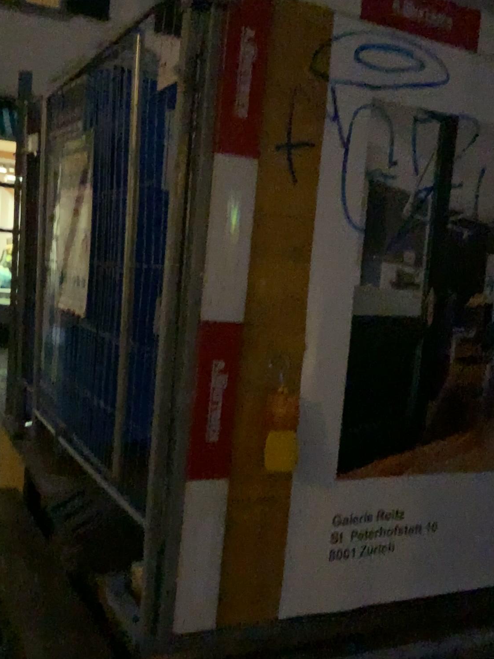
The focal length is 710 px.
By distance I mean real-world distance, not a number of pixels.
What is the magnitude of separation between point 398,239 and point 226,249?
68 centimetres

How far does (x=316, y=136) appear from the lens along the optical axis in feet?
7.39

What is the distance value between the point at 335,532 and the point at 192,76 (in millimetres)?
1570

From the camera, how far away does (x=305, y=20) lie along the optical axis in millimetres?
2200

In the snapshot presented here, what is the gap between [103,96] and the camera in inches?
122

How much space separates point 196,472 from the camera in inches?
86.8

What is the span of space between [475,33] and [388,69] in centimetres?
42

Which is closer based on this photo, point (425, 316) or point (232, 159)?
point (232, 159)

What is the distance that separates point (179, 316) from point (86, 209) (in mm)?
1265

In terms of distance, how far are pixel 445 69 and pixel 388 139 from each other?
0.34 m

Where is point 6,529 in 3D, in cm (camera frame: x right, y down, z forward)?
(-117, 97, 346)

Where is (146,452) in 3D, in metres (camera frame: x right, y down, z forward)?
(-0.37, 0.46, 2.63)

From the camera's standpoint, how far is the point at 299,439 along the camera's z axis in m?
2.36

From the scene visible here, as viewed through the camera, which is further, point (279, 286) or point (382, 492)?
point (382, 492)

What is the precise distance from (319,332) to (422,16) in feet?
3.74

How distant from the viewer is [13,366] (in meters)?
4.72

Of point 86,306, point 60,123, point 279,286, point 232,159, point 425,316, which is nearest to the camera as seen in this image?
point 232,159

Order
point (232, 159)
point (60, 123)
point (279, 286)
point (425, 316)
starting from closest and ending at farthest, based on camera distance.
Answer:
point (232, 159) < point (279, 286) < point (425, 316) < point (60, 123)

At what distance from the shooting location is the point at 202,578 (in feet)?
7.39

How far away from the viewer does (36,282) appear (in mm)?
4437

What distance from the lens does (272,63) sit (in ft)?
7.07

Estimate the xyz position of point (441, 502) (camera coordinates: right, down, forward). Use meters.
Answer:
(0.74, 0.65, 2.69)
